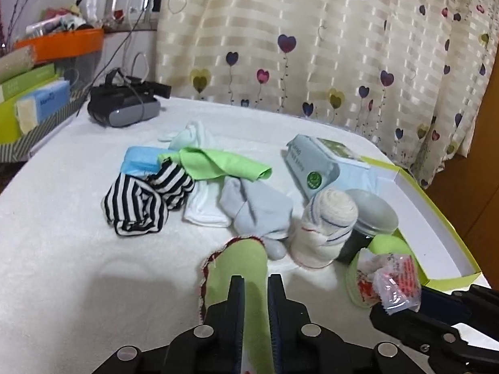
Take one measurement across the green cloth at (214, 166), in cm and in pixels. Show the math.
Actual span ≈ 2.9 cm
Endpoints: (213, 178), (216, 150)
Span in the image = √((216 - 213)² + (178 - 150)²) = 28 px
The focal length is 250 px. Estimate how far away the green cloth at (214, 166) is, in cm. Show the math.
Distance from the camera = focal length × actual span / span in the image = 250 × 2.9 / 28 = 25.9 cm
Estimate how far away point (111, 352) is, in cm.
13.6
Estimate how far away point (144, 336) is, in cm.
15.4
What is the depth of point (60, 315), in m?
0.141
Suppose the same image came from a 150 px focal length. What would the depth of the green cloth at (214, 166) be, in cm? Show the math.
Distance from the camera = focal length × actual span / span in the image = 150 × 2.9 / 28 = 15.5 cm
